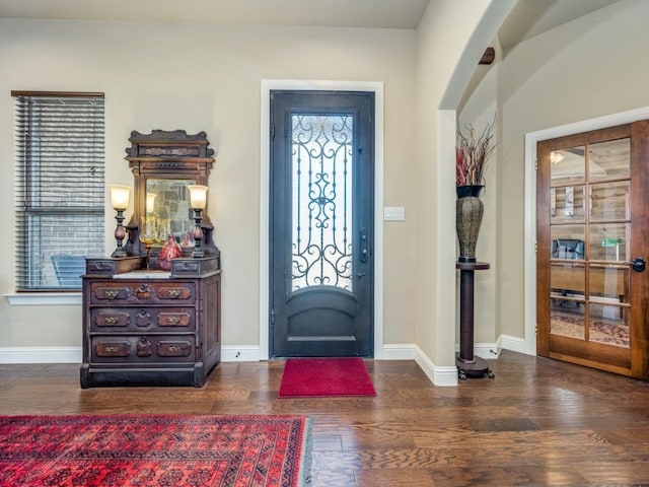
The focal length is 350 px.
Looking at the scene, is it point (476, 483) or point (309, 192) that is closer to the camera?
point (476, 483)

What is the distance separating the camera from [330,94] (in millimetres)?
3154

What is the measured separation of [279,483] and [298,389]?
0.97 m

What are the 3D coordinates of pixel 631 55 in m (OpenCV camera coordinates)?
(2.47, -1.52, 2.82)

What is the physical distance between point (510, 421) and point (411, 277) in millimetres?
1364

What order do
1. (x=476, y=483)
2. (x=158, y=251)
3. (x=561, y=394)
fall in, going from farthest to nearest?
1. (x=158, y=251)
2. (x=561, y=394)
3. (x=476, y=483)

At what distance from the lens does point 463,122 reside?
3227 millimetres

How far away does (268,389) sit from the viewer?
2.57 m

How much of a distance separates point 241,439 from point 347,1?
3.21 m

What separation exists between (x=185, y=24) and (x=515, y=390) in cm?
402

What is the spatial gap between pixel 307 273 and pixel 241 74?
6.15 ft

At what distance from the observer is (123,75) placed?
10.1 ft

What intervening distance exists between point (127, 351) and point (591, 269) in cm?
387

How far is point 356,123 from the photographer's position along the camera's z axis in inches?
125

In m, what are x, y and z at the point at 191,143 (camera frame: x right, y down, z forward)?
(-1.16, -0.87, 3.05)

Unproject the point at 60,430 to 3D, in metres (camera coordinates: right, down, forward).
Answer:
(-1.51, 1.07, 2.00)

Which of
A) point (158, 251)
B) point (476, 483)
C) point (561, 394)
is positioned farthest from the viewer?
point (158, 251)

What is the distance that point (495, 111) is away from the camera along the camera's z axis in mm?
3223

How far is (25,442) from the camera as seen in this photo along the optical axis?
189 cm

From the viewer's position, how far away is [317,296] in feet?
10.5

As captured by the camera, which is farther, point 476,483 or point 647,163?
point 647,163

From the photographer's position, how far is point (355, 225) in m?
3.19
